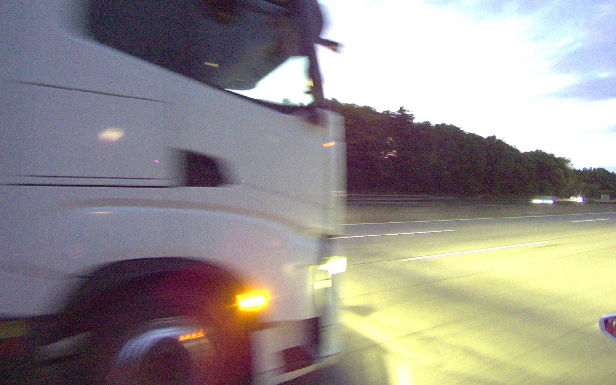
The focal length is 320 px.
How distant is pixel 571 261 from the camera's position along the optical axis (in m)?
7.46

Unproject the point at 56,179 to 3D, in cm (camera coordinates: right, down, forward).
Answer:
(-125, -7, 156)

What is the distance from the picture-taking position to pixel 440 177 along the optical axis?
193ft

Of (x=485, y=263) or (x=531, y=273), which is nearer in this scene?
(x=531, y=273)

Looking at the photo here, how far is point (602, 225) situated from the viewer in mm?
17192

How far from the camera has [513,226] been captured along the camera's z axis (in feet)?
51.7

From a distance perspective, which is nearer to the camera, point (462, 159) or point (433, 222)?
point (433, 222)

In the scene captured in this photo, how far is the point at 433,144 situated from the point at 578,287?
2062 inches

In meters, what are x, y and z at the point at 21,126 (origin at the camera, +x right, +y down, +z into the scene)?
(-1.36, -0.31, 1.49)

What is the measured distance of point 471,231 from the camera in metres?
13.3

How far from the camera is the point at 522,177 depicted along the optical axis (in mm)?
74180

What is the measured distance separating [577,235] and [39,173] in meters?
16.4

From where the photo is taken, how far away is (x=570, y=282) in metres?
5.72

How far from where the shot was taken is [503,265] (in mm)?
6970

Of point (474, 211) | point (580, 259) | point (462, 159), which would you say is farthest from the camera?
point (462, 159)

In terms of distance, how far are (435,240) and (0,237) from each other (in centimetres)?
1085

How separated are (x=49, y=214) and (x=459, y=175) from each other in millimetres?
64778

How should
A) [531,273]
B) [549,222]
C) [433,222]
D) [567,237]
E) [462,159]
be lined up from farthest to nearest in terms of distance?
[462,159] > [549,222] > [433,222] > [567,237] > [531,273]

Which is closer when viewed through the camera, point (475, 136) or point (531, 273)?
point (531, 273)

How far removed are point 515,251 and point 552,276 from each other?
118 inches

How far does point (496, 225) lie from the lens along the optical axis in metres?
16.2

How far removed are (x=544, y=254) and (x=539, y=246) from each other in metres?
1.80

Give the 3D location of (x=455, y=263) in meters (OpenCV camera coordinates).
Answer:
(3.22, 1.47, 7.03)
